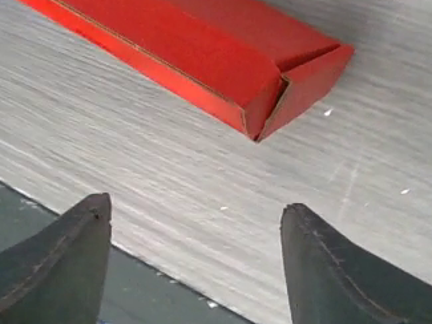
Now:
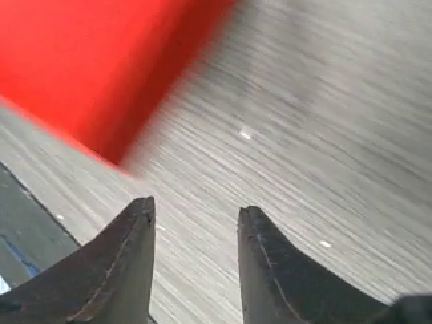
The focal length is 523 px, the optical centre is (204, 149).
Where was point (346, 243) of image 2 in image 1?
[424, 188]
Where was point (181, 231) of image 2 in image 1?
[249, 207]
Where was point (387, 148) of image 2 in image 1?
out of view
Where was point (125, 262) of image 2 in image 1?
on the gripper
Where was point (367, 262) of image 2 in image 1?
out of view
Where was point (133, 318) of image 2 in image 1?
on the gripper
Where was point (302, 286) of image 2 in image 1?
on the gripper
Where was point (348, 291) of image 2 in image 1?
on the gripper
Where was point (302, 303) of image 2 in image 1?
on the gripper
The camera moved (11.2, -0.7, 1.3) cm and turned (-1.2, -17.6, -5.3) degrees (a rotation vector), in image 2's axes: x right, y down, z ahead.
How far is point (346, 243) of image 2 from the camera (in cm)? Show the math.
Match in image 1: (424, 188)
Lens distortion: small
With the camera's turn undone = (424, 188) rotated by (1.2, 17.6, 5.3) degrees = (643, 217)
Shift in x = 643 - 346 = 297 px
Pixels from centre = 643 - 204 = 439 px
Depth = (focal length * move right - pixels from centre * move ahead) / shift = (523 * 11.2 - 439 * 1.3) / 297 = (5857.6 - 570.7) / 297 = 5286.9 / 297 = 17.8 cm
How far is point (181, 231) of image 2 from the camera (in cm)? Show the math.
Match in image 1: (249, 207)
Lens distortion: small
With the camera's turn undone = (249, 207) rotated by (1.2, 17.6, 5.3) degrees = (415, 212)
Shift in x = 415 - 181 = 234 px
Pixels from centre = 415 - 204 = 211 px
Depth = (focal length * move right - pixels from centre * move ahead) / shift = (523 * 11.2 - 211 * 1.3) / 234 = (5857.6 - 274.3) / 234 = 5583.3 / 234 = 23.9 cm
